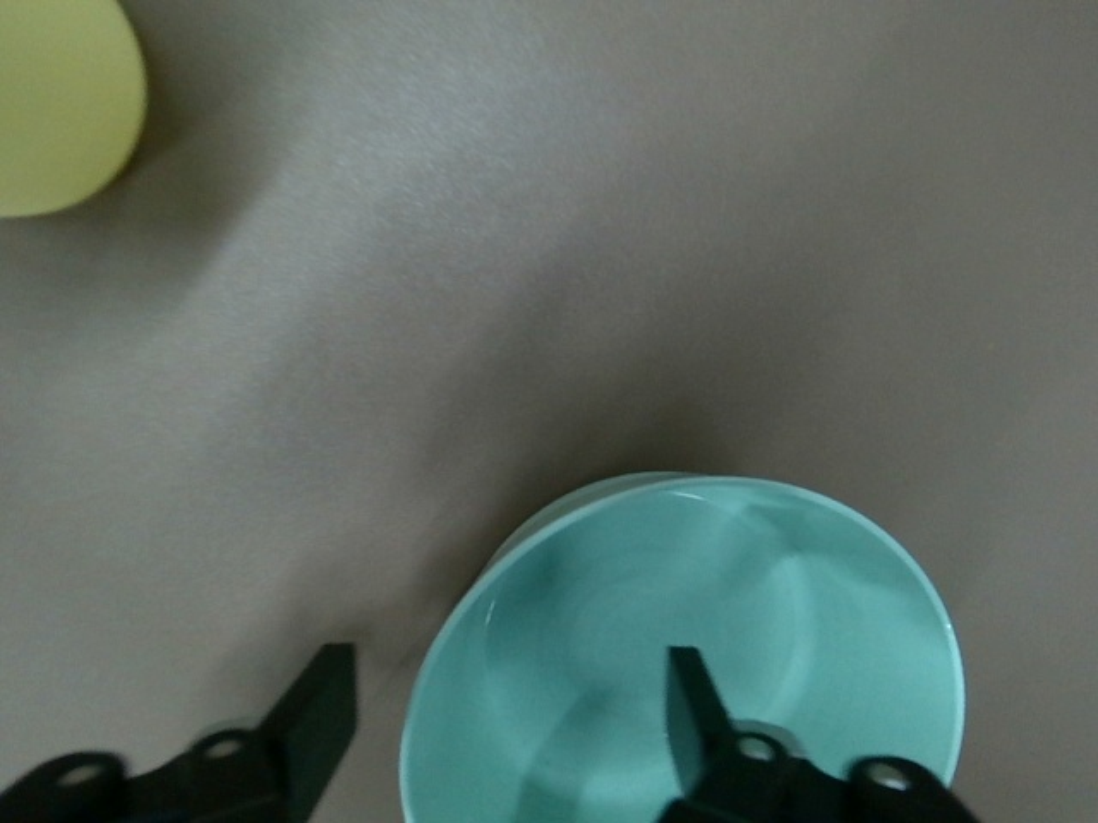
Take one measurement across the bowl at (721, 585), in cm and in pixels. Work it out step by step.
Actual span ≈ 11.3 cm
Edge pixels: (431, 648), (958, 648)
Apparent span = 958 - 431 = 527 px
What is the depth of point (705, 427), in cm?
16.9
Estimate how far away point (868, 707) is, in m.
0.167
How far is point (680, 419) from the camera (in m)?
0.168
